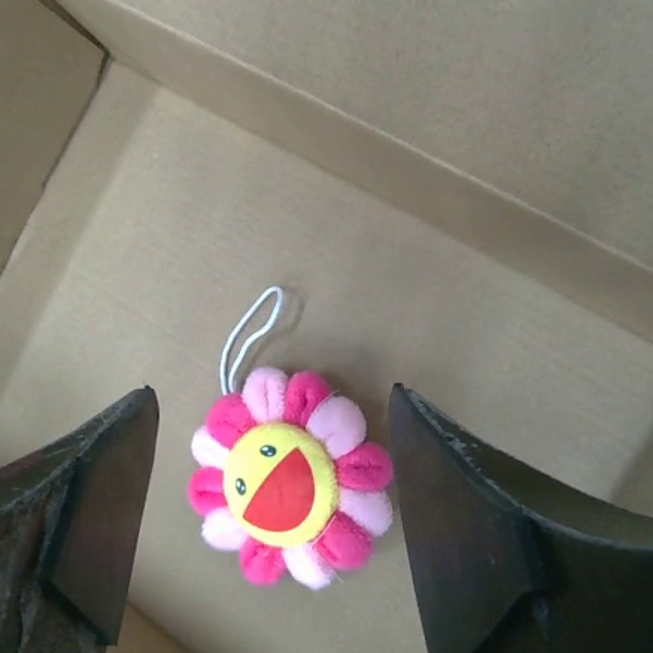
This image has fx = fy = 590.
**Question:** Teleop here, how wide is the pink flower plush @ (289, 485) so I can set the jaws?
**Answer:** 6.9 cm

**Question:** Depth reading at the pink flower plush @ (289, 485)?
**Answer:** 18.5 cm

**Question:** Tell me how far it is between the paper box @ (491, 167) and the pink flower plush @ (289, 485).
**Answer:** 11.2 cm

